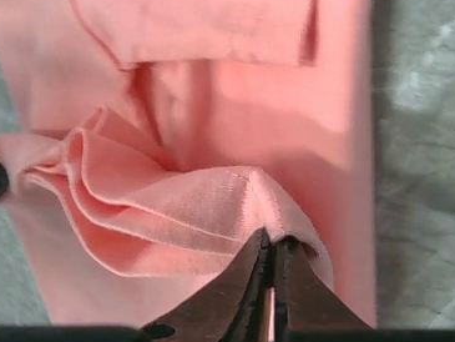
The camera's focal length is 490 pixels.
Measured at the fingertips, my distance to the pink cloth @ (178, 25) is 0.08 meters.
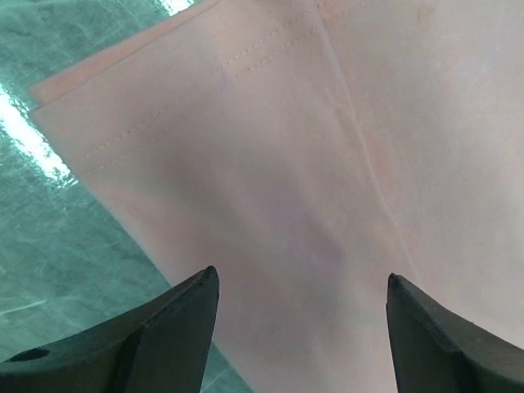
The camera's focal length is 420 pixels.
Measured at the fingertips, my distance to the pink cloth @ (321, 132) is 0.07 meters.
